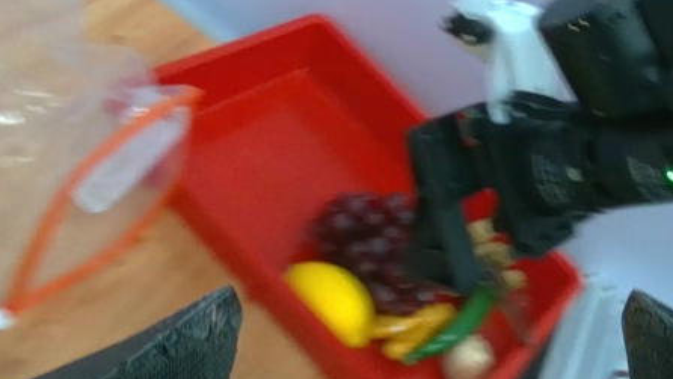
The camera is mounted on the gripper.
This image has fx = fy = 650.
The surface at (278, 41) and the surface at (364, 144) sit about 14.9cm from each other.
The z-distance from the camera to the surface at (338, 310) is 56.7cm.
The surface at (601, 117) appears at a camera distance of 30.6cm.
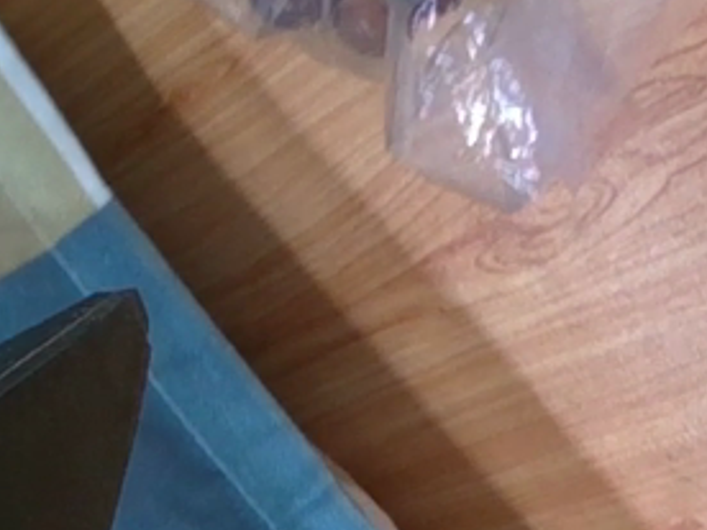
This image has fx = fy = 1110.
The surface at (649, 495) and the surface at (400, 329) sit about 8.7cm from each other.
The z-distance from the camera to the surface at (400, 329) is 32.9cm.
The surface at (657, 285) appears at a camera distance of 29.1cm.
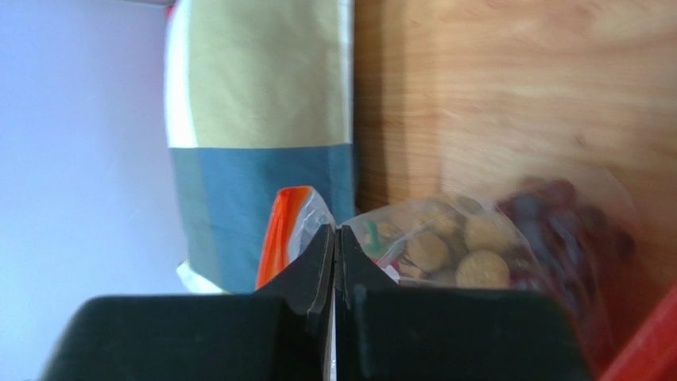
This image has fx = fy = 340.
The surface at (636, 21) and the surface at (448, 139) sit about 14.1cm from each other.
The z-distance from the camera to the surface at (636, 21) is 19.3cm.
The surface at (643, 102) appears at a camera distance of 19.6cm.
